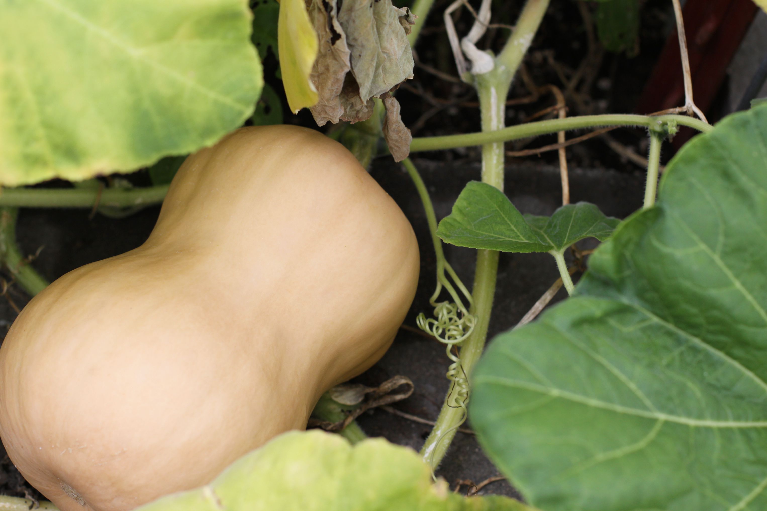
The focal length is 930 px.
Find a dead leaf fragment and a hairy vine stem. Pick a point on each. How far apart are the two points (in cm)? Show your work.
Dead leaf fragment: at (396, 129), depth ≈ 45.8 cm
Hairy vine stem: at (550, 129), depth ≈ 49.6 cm
Difference across the image ≈ 8.3 cm
Depth difference = 49.6 - 45.8 = 3.8 cm
Distance = √(difference across the image² + depth difference²) = √(8.3² + 3.8²) = 9.1 cm
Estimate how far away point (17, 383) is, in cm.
41.8
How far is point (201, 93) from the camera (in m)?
0.351
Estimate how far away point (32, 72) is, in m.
0.345
